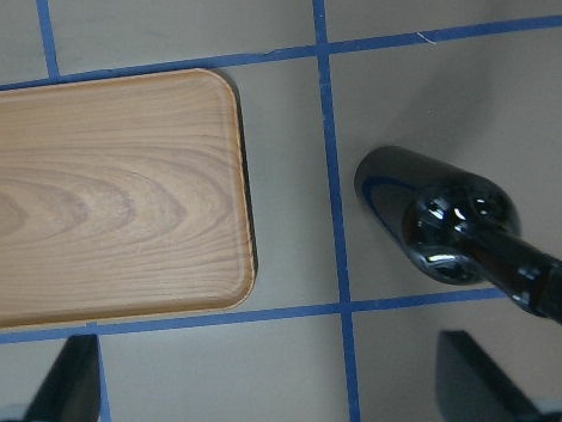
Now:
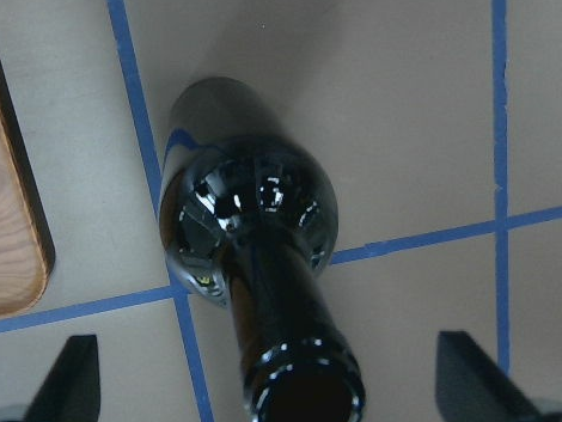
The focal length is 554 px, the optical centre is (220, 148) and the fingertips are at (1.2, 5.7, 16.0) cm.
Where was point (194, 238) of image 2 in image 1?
[431, 235]
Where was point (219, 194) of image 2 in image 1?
[445, 209]
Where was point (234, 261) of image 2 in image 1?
[471, 242]
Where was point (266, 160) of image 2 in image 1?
[473, 188]
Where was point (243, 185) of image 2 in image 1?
[461, 203]
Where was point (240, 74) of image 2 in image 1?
[411, 144]
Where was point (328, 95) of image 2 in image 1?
[477, 164]
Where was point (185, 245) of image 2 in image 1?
[423, 240]
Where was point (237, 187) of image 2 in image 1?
[457, 204]
